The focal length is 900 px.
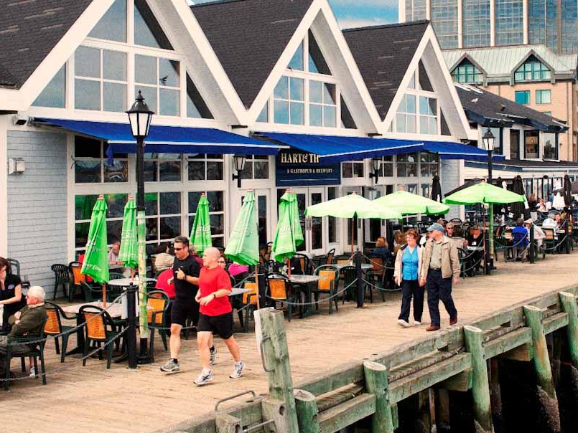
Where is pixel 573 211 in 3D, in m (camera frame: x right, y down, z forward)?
(11.87, -0.23, 37.34)

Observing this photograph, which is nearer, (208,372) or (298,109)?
(208,372)

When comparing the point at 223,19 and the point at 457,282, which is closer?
the point at 457,282

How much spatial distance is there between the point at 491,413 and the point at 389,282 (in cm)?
618

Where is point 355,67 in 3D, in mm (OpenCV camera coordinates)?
(2044, -4610, 27541)

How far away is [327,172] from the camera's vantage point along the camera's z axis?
26.4m

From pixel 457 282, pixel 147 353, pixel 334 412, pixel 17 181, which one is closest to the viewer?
pixel 334 412

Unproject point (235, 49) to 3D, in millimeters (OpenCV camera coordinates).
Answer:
(-1590, -4950, 26304)

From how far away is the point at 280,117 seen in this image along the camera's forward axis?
2548 cm

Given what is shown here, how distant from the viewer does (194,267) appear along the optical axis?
39.1 feet

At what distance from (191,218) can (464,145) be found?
43.2 feet

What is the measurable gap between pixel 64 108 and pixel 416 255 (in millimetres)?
8236

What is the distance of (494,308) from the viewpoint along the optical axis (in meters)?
17.1

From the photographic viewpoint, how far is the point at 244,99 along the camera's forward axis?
932 inches

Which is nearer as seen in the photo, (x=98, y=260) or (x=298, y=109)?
(x=98, y=260)

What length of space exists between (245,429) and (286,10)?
63.8ft

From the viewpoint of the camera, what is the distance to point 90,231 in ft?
54.9

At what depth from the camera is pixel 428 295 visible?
48.2ft

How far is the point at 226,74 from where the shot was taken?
78.3 feet

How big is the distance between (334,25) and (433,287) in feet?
44.9

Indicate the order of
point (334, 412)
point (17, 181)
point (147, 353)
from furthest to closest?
point (17, 181), point (147, 353), point (334, 412)

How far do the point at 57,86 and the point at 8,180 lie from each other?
2.54 metres

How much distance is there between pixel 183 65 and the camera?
21.9 m
